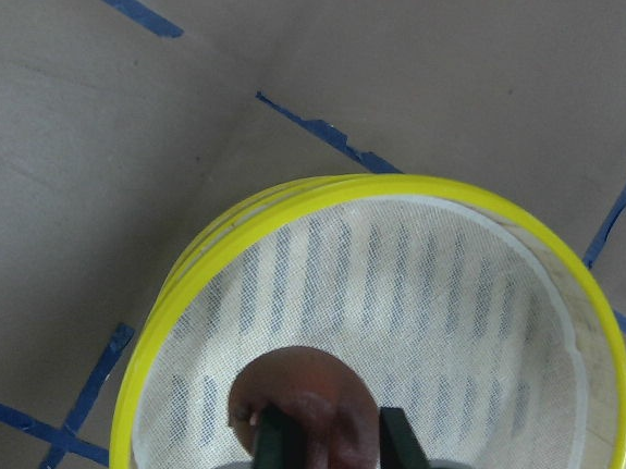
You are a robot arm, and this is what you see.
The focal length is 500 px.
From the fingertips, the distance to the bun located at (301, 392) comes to 2.0 cm.
